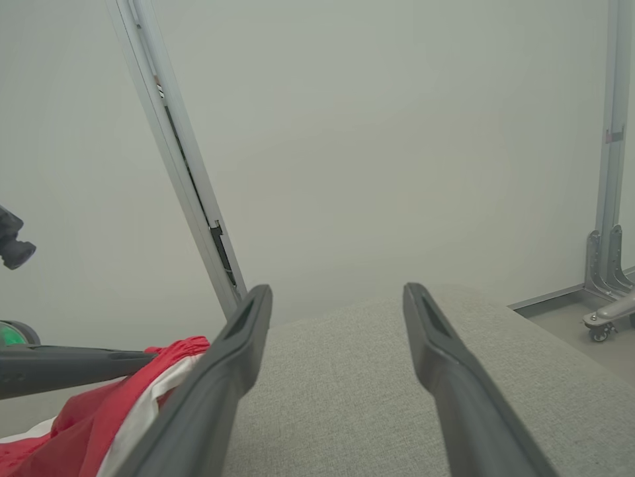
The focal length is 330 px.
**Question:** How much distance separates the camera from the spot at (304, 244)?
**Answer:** 75.9 centimeters

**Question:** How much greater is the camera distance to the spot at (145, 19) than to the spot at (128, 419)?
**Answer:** 41.9 centimeters

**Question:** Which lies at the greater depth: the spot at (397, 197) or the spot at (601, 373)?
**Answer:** the spot at (397, 197)

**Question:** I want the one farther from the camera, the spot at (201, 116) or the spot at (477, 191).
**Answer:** the spot at (477, 191)

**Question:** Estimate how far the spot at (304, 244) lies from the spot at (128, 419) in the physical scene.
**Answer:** 59.5 centimeters

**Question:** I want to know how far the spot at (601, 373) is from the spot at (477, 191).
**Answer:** 58.1 centimeters

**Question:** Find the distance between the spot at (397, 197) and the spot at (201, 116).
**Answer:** 45.4 centimeters

